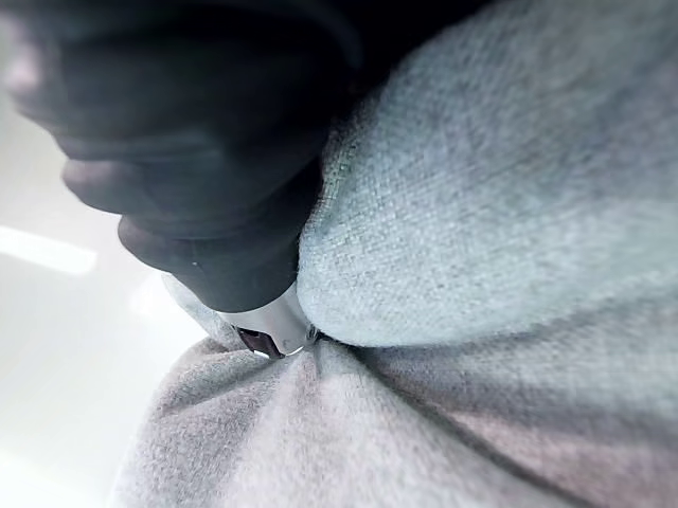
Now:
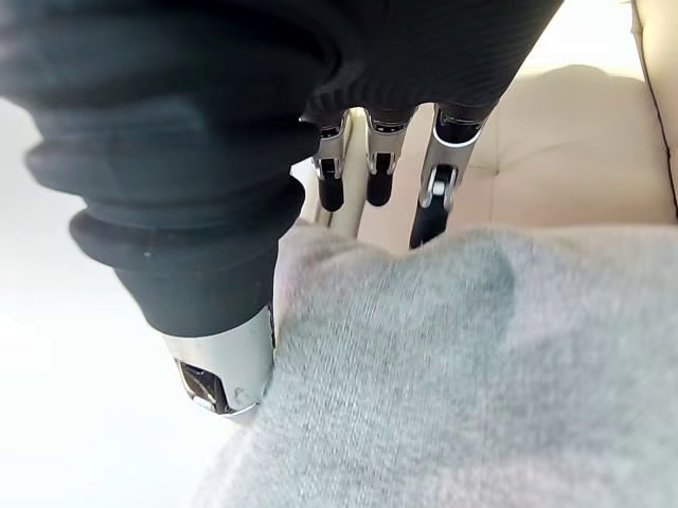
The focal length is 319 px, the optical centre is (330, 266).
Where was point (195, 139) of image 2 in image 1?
on the gripper
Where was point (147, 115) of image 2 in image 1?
on the gripper
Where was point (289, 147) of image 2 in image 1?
on the gripper
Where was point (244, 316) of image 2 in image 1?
on the gripper
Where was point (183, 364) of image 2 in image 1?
on the gripper
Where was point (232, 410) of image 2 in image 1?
on the gripper
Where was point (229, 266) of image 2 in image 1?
on the gripper
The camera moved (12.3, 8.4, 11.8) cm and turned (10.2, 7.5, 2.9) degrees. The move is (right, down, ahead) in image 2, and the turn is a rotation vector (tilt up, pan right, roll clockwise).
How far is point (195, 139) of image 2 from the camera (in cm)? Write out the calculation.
Same point in image 1: it moves with the camera, so can't triangulate
Depth by eye ≈ 4.1 cm
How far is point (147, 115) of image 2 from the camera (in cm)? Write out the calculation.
Same point in image 1: it moves with the camera, so can't triangulate
Depth by eye ≈ 3.9 cm
